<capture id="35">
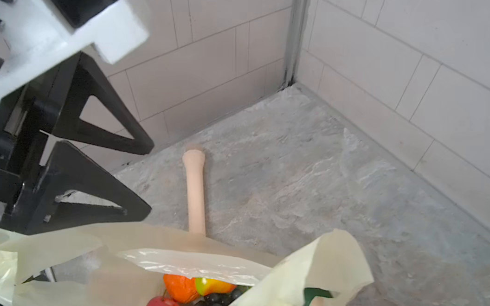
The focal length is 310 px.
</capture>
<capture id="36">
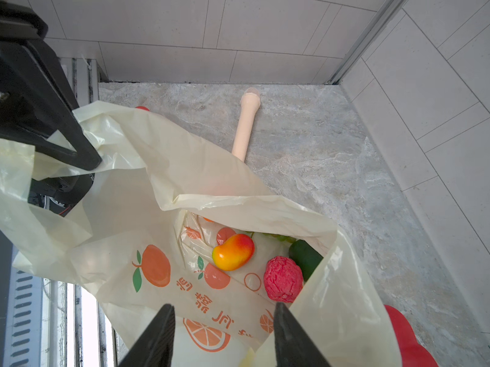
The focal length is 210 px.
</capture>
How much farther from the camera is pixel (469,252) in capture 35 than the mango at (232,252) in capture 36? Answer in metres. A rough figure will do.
0.23 m
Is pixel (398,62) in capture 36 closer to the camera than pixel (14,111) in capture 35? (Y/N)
N
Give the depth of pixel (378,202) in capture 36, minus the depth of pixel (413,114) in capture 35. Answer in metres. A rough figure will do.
-0.10 m
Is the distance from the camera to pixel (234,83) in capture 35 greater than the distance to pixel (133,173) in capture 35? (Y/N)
Y
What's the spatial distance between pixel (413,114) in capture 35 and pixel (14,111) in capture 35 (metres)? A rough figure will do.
~0.67 m
